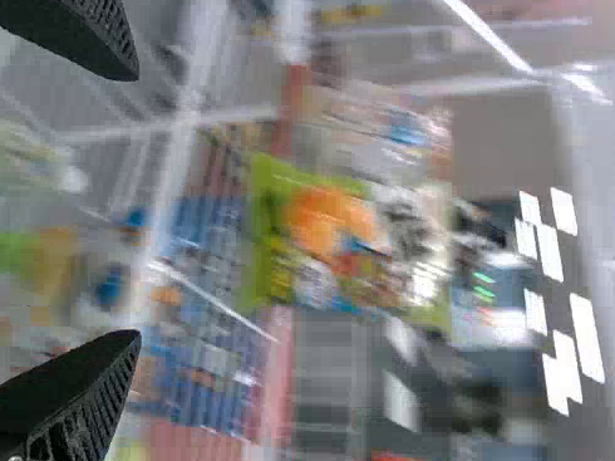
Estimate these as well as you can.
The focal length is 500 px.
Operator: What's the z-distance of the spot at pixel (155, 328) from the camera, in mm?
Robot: 550 millimeters
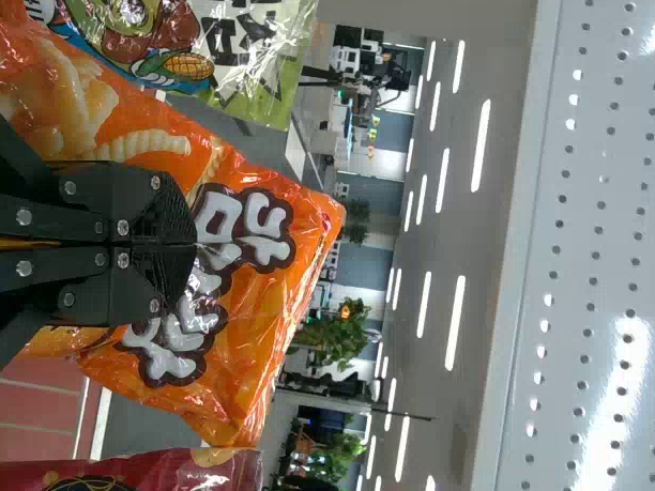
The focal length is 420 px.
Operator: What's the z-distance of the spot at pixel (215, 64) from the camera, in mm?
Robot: 252 millimeters
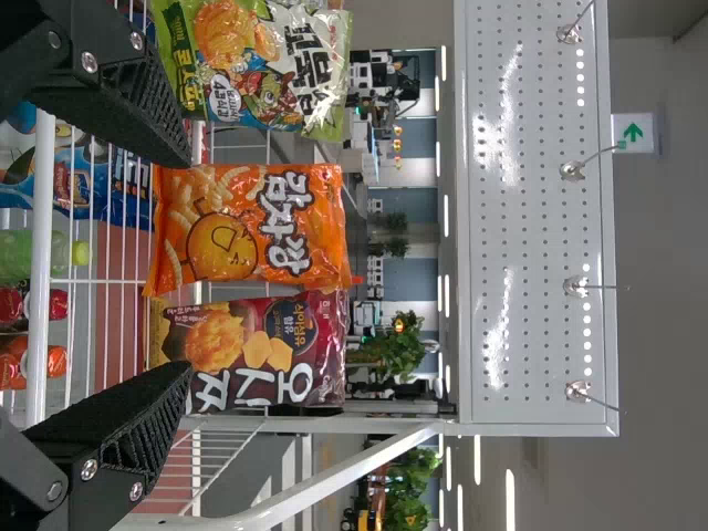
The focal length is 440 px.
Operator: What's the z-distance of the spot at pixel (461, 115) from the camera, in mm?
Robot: 548 millimeters
